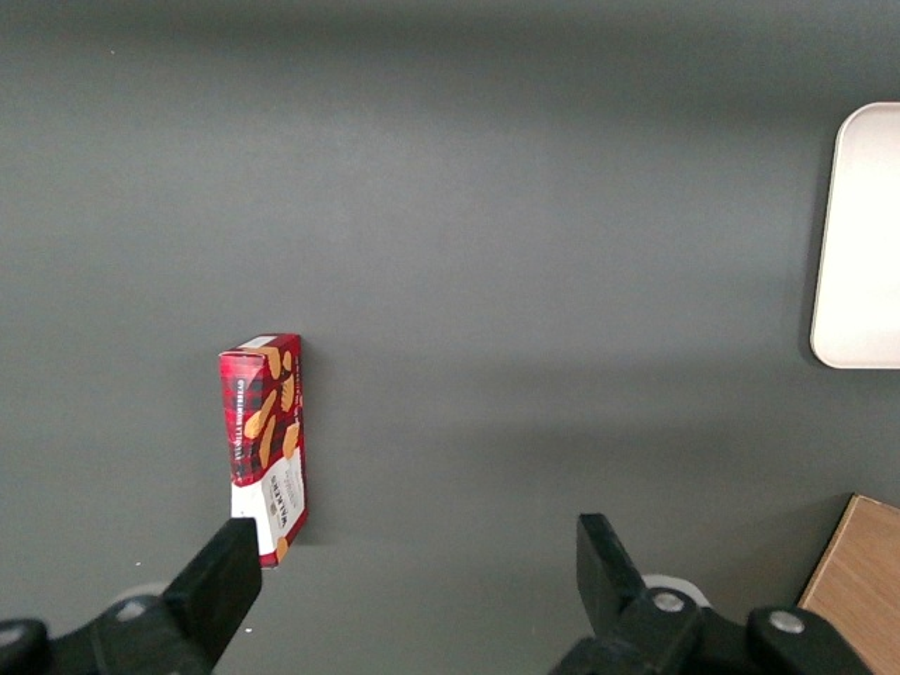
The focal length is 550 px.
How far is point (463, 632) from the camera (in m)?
0.599
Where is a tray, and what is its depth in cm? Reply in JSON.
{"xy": [858, 239], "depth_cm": 53.3}
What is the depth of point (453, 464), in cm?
56.7
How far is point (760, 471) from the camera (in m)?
0.570
